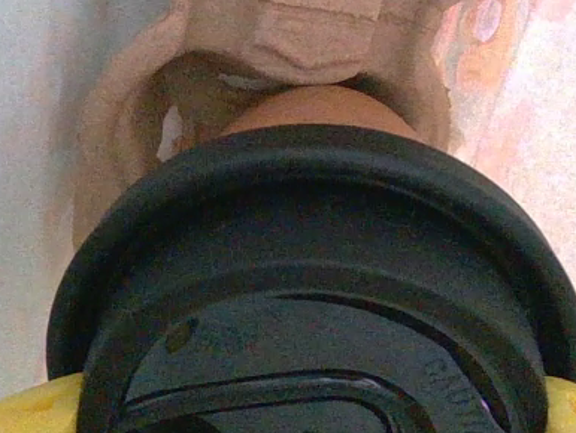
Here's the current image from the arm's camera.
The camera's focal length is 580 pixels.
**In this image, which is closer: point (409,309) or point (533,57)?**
Point (409,309).

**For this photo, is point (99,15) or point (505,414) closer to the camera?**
Point (505,414).

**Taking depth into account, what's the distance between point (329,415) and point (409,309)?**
2.2 cm.

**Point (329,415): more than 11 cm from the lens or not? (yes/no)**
No.

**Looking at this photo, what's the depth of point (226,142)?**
8.2 cm.

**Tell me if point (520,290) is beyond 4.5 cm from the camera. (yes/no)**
Yes.

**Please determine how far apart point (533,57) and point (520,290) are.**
14.1 cm.

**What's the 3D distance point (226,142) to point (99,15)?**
12.0 cm.

